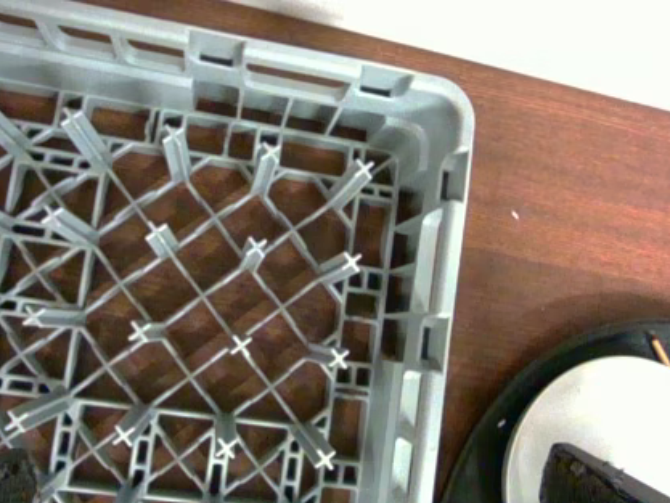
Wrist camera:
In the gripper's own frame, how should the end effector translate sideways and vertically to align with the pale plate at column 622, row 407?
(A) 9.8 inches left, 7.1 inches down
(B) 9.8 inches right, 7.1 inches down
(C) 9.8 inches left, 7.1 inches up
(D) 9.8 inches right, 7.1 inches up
B
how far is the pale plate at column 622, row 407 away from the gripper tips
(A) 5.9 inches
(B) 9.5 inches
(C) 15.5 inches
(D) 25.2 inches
C
